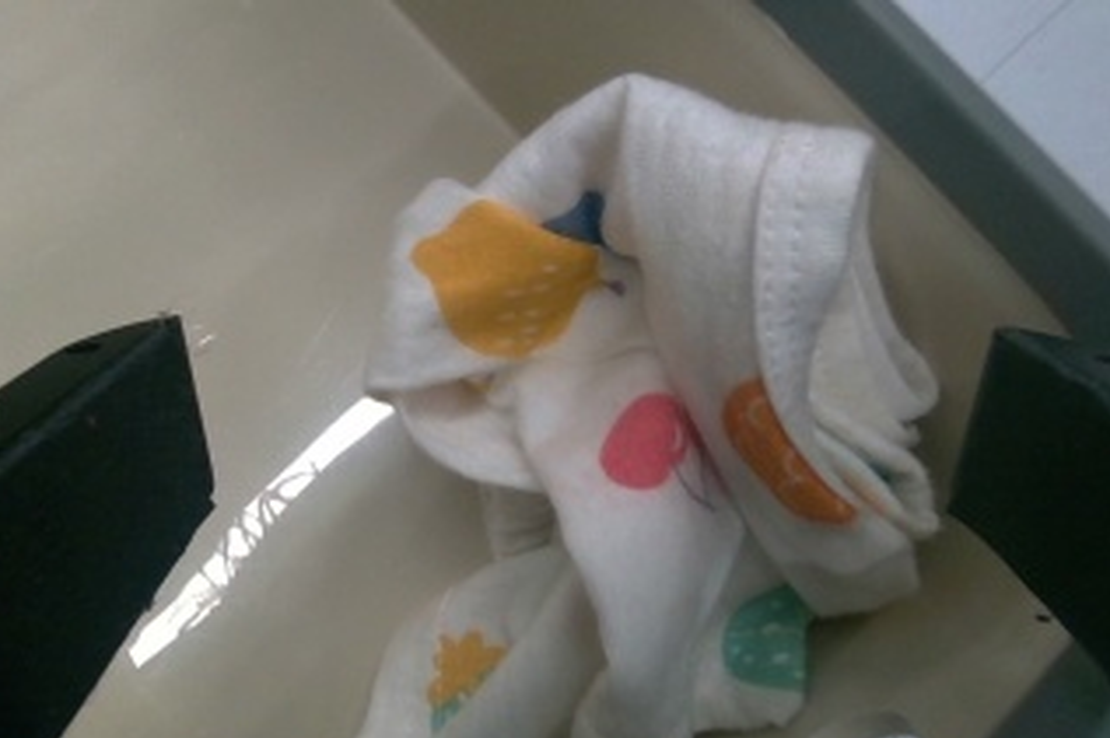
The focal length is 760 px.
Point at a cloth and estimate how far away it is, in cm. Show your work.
Pixel: (646, 358)
Edge pixels: (451, 468), (912, 442)
Apparent size = √((912 − 451)² + (468 − 442)²) = 462 px
Real size ≈ 7.3 cm
Depth = focal length × real size / apparent size = 760 × 7.3 / 462 = 12.0 cm
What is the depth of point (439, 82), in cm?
18.2
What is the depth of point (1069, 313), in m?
0.10
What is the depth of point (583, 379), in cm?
12.3
